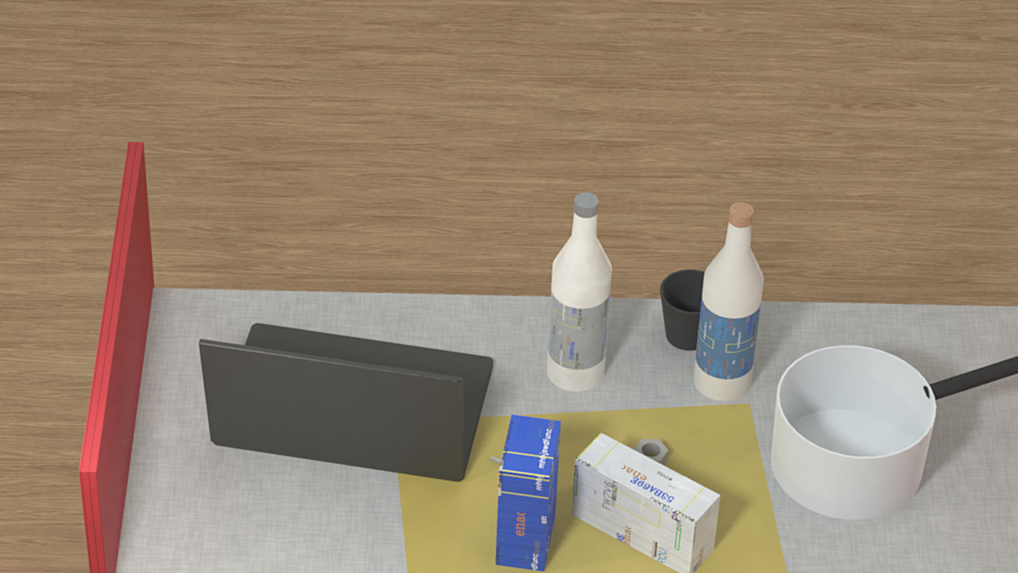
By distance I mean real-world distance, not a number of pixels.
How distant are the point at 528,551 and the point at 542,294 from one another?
1.32 metres

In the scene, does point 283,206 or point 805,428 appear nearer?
point 805,428

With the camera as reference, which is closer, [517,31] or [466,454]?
[466,454]

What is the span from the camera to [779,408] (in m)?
3.61

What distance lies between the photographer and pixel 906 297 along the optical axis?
190.08 inches

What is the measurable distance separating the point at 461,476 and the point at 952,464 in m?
0.63

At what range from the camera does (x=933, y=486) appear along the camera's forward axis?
12.052 feet

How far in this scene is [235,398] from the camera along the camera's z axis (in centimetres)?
359.9

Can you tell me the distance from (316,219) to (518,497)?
1.55 metres

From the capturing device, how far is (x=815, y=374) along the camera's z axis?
12.172 ft

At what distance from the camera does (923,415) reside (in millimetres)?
3670

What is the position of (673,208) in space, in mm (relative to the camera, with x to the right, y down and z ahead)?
(285, -135, 4976)

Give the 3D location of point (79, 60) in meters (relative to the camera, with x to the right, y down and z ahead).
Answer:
(-0.779, -0.409, 5.224)

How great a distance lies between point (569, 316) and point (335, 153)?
144.5 centimetres

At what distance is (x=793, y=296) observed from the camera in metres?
4.82

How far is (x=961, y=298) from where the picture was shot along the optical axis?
4.83 metres

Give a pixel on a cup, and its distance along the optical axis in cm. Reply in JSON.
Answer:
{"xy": [682, 307], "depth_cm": 386.8}

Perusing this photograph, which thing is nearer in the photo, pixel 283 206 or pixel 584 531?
pixel 584 531
